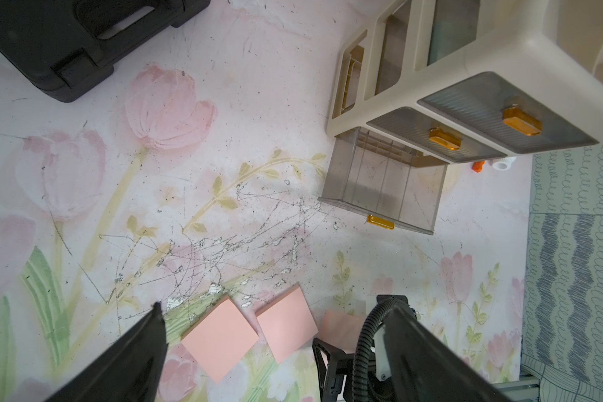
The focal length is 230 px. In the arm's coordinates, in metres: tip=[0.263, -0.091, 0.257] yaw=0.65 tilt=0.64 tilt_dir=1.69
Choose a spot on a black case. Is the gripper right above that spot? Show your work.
Black case: at (44, 28)
Going straight down, the gripper lands at: (215, 243)
Offset right in the picture ≈ -0.166 m
Offset up in the picture ≈ 0.201 m
Picture right, in the arm's axes = (cos(yaw), sin(yaw)) = (cos(0.65), sin(0.65)) = (0.796, 0.605)
Picture up, in the arm's axes = (-sin(yaw), cos(yaw)) = (-0.605, 0.796)
Move = offset right × picture right + offset up × picture up = -0.166 × (0.796, 0.605) + 0.201 × (-0.605, 0.796) = (-0.254, 0.060) m
Goal = tip + move = (0.263, -0.091) + (-0.254, 0.060) = (0.009, -0.031) m
Distance to move = √((-0.254)² + 0.060²) = 0.261 m
Lined up (within 0.02 m)? 0.261 ≥ 0.02, so no
